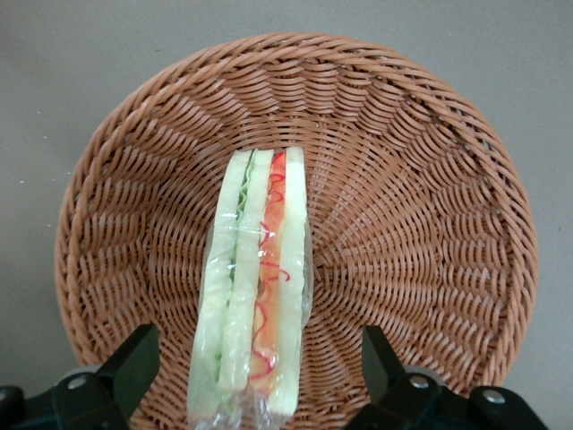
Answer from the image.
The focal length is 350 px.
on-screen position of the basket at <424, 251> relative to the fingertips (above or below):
above
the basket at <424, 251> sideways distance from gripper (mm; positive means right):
111
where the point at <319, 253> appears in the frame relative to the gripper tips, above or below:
above
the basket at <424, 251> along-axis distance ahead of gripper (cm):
9.1
